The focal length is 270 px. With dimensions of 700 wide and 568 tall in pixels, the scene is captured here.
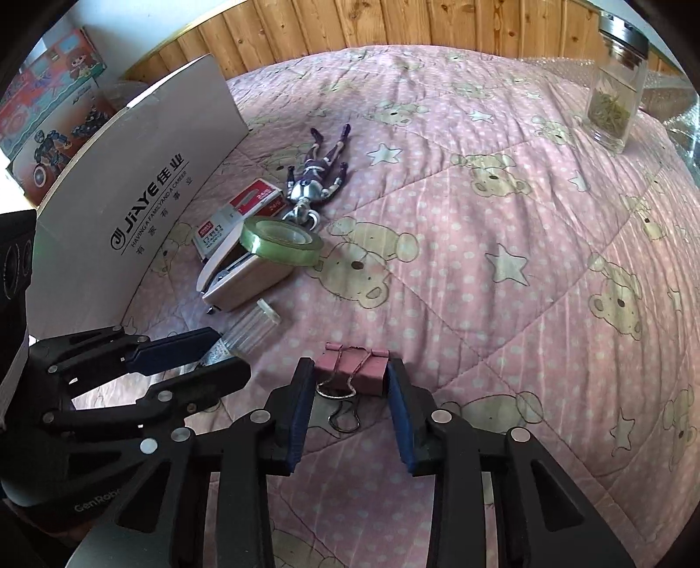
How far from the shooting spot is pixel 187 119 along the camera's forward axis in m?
0.179

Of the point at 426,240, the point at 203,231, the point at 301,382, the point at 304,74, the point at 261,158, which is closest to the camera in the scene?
the point at 301,382

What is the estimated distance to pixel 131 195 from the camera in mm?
155

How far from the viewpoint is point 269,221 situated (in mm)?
151

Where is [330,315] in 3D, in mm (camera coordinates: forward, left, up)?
(141, 10, -10)

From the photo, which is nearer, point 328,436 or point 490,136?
point 328,436

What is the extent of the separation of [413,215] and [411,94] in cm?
20.4

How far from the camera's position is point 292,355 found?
0.136 m

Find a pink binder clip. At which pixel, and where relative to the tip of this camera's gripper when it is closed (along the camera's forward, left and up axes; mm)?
(352, 369), offset (-17, 0, 5)

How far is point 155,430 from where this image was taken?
7.0cm

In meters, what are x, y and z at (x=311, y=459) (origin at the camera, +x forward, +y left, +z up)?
(0.111, 0.018, -0.078)

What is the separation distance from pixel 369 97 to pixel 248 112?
18.1cm

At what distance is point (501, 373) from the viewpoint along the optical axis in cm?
11.1

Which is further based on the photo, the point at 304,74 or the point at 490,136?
the point at 304,74

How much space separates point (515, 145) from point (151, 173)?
319mm

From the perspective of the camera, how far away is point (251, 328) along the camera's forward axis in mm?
146

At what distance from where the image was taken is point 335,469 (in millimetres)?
106

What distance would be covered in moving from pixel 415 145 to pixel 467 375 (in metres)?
0.180
